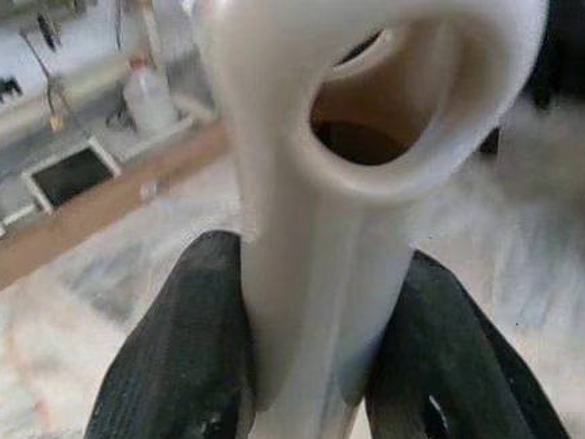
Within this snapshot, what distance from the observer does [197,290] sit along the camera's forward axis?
0.075 m

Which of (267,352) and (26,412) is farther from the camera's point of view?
(26,412)

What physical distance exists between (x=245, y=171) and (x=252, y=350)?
0.027 meters

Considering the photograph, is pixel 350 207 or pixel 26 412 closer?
pixel 350 207

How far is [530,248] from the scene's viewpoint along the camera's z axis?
1.148 metres

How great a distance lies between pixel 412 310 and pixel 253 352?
22mm

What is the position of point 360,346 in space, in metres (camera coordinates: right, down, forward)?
(0.009, 0.017, 0.074)

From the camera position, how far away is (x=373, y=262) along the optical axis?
64mm

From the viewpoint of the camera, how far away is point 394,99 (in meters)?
0.064

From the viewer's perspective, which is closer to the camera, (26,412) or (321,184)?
(321,184)

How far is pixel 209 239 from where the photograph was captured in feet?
0.279

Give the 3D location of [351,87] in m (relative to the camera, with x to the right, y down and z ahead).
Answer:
(0.007, -0.015, 0.065)

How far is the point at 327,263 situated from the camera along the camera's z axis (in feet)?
0.208

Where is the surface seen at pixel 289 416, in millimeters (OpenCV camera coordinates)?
(-1, 30, 84)

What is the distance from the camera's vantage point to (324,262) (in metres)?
0.063

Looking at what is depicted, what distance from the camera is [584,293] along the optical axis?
104.6 centimetres

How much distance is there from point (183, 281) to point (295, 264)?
20 millimetres

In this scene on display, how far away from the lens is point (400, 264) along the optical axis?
68 mm

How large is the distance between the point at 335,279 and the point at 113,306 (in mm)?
1237

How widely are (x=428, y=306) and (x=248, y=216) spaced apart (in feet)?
0.092
